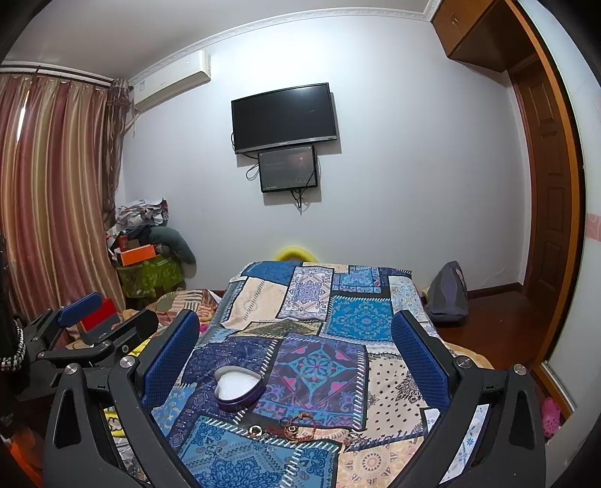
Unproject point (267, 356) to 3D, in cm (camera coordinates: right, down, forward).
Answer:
(-5.8, 24.1, 47.5)

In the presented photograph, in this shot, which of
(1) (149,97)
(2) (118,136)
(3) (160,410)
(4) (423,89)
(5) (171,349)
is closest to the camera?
(5) (171,349)

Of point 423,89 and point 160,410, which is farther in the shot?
point 423,89

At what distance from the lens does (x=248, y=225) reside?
173.5cm

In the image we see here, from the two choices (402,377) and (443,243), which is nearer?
(402,377)

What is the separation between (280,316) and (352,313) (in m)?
0.24

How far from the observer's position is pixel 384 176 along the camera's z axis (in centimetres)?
145.8

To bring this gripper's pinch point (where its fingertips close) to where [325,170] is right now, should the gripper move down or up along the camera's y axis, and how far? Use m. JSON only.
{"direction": "up", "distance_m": 0.568}

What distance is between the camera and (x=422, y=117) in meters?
1.28

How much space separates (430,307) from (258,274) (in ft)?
3.86

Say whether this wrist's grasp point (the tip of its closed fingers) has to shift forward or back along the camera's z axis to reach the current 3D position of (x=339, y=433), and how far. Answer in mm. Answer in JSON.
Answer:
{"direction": "forward", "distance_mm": 151}

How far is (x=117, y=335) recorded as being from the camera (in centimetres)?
10.4

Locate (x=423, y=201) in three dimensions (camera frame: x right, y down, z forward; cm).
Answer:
(92.5, -33.1, 143.9)

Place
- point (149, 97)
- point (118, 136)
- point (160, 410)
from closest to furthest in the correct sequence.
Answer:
1. point (160, 410)
2. point (149, 97)
3. point (118, 136)

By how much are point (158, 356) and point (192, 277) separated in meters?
2.07

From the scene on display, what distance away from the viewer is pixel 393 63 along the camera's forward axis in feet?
3.97

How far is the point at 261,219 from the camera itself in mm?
1703

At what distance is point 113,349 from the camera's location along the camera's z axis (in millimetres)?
92

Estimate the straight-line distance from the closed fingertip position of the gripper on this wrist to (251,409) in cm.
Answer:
33.9

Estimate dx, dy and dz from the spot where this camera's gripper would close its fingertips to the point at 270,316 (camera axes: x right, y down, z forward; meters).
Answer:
(-0.081, 0.201, 0.649)

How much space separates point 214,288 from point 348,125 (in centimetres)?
168.8

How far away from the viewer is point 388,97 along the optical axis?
130.3 centimetres

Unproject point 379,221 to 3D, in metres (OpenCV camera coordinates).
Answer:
(0.604, -0.187, 1.541)

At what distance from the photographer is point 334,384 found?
385 millimetres

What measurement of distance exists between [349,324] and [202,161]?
163.3cm

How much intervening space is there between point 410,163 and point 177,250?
6.204 ft

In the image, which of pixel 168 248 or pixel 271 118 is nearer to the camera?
pixel 271 118
